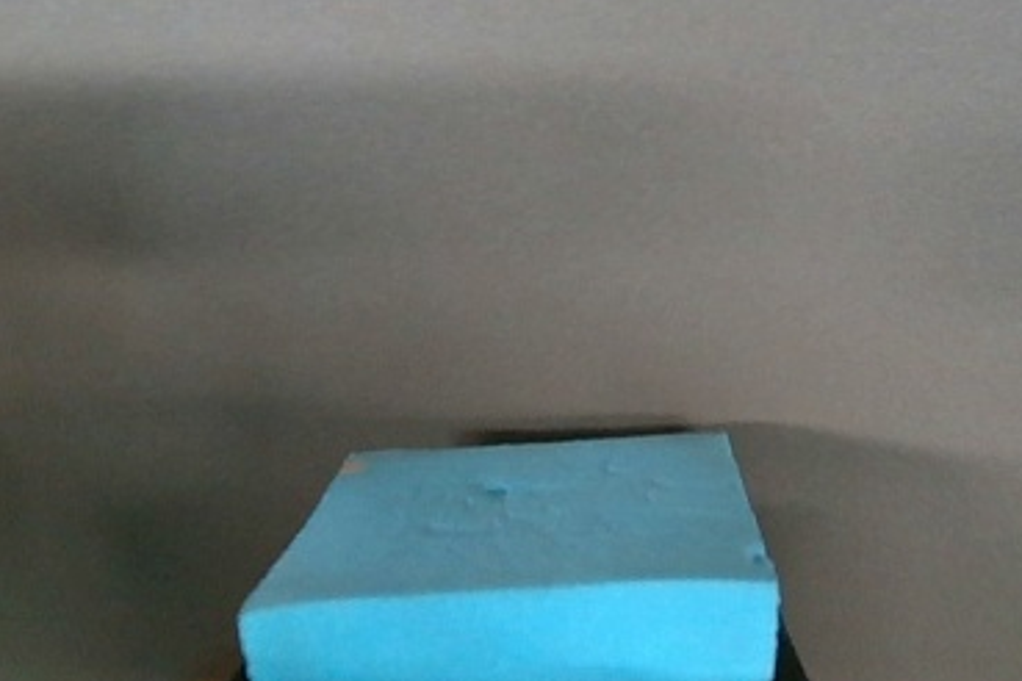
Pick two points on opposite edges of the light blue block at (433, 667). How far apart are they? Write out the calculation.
Real size ≈ 5.9 cm
Endpoints: (250, 667), (771, 667)
Size in pixels = 771 - 250 = 521 px
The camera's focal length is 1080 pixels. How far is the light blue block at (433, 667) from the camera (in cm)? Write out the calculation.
Depth = focal length · real size / size in pixels = 1080 · 5.9 / 521 = 12.2 cm
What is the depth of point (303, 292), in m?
0.198
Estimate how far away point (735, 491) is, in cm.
14.8
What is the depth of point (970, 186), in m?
0.174
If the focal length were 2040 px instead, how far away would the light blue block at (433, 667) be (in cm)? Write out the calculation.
Depth = focal length · real size / size in pixels = 2040 · 5.9 / 521 = 23.1 cm
